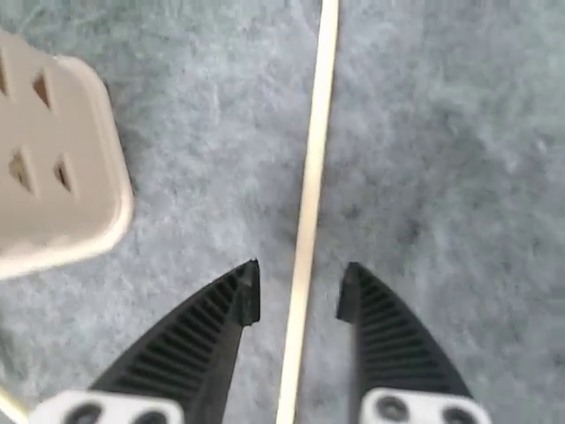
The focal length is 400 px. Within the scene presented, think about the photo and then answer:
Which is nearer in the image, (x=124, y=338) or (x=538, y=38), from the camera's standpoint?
(x=538, y=38)

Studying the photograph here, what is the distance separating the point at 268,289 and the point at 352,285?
38 millimetres

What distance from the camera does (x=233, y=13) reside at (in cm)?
14.2

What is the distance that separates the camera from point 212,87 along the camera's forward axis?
0.472ft

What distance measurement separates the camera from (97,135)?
0.143 meters

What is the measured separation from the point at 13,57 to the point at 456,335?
0.158m

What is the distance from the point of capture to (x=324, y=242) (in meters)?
0.139

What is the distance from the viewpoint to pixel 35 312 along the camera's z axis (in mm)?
158

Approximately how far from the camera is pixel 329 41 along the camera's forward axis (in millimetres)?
136

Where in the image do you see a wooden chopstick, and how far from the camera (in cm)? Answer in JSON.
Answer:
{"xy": [313, 159], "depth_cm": 13.8}

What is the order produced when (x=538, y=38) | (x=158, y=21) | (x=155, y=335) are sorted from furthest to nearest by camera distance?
1. (x=158, y=21)
2. (x=538, y=38)
3. (x=155, y=335)

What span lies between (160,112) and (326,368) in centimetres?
11.0

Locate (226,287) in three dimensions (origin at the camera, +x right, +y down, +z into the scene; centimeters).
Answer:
(-1.9, 2.2, 11.4)

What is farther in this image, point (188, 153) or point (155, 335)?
point (188, 153)

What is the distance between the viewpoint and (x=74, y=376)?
15.5cm

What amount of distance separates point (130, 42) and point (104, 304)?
0.325 feet

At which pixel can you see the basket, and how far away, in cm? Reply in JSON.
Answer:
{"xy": [54, 150], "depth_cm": 12.0}

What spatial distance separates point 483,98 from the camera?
5.04 inches

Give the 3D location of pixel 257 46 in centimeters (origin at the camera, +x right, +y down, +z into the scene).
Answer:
(-1.2, -5.9, 14.1)
